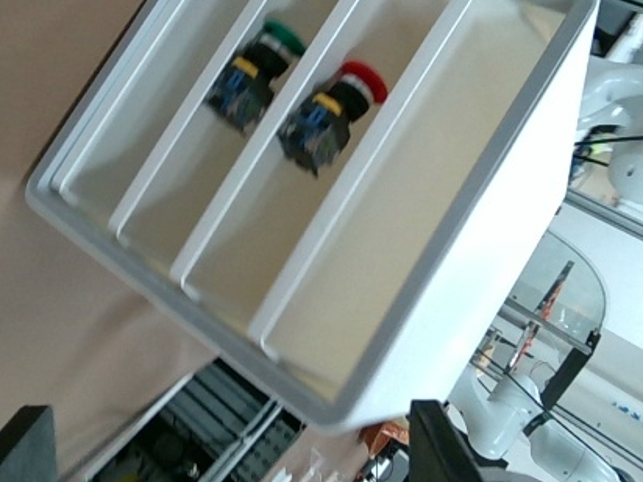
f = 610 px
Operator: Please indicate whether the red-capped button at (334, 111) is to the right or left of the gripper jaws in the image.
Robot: right
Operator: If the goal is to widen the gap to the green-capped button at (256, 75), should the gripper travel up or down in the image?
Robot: down
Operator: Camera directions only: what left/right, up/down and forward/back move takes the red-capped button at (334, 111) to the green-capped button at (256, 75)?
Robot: 50 mm to the left, then 27 mm up, then 23 mm forward
